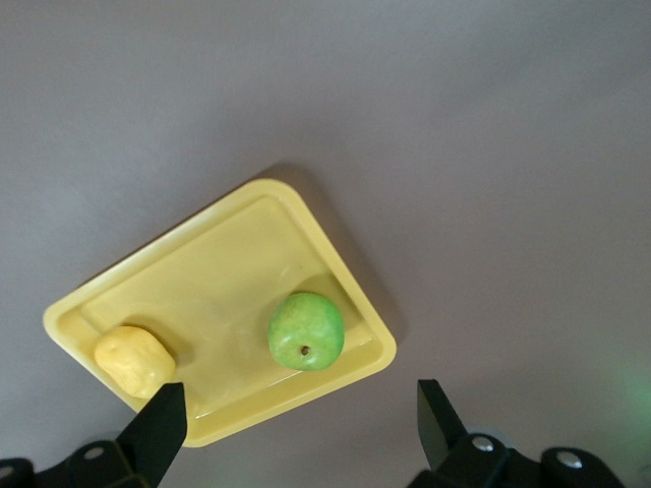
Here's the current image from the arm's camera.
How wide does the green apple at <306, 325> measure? 7.8 centimetres
